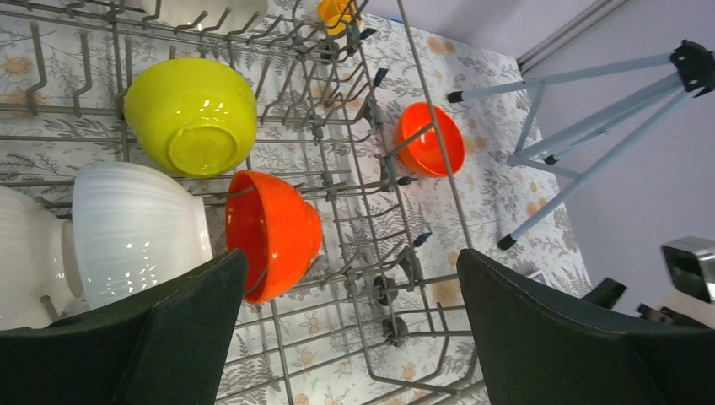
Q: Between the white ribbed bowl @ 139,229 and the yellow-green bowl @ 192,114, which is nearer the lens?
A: the white ribbed bowl
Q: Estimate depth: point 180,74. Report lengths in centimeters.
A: roughly 28.4 centimeters
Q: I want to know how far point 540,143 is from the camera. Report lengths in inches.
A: roughly 22.9 inches
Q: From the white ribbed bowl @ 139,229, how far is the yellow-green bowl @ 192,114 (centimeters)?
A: roughly 11.5 centimeters
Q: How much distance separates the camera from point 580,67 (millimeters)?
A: roughly 747 millimeters
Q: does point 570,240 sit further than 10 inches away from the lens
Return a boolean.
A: true
